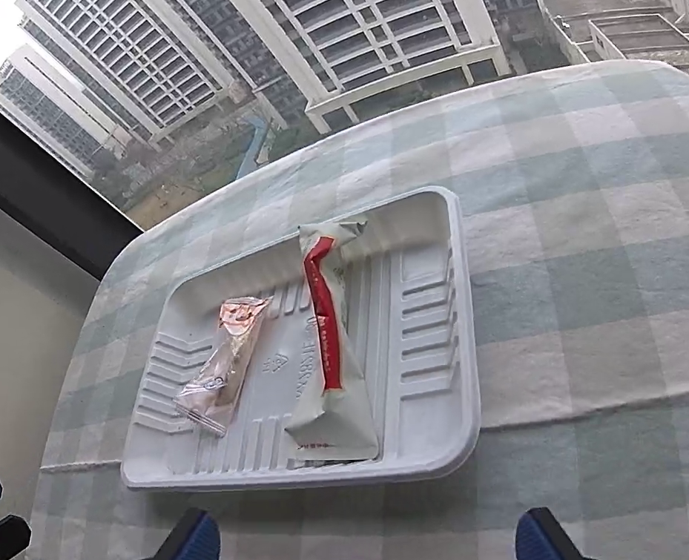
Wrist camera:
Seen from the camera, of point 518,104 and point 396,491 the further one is point 518,104.
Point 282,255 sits 37 centimetres from the camera.
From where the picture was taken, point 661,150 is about 28 centimetres away.
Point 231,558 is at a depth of 25 centimetres.
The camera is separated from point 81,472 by 39 centimetres.
